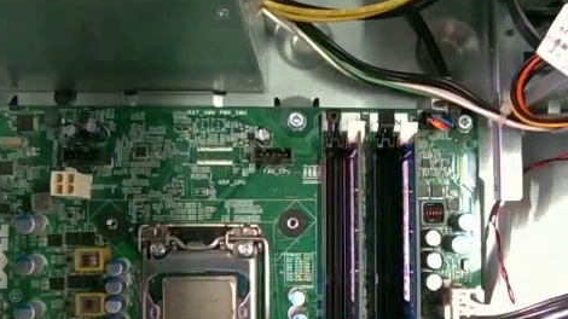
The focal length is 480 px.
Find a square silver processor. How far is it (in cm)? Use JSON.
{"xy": [200, 305], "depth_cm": 19.3}
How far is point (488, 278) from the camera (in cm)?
21.5
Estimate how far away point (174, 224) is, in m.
0.198
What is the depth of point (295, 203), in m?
0.203
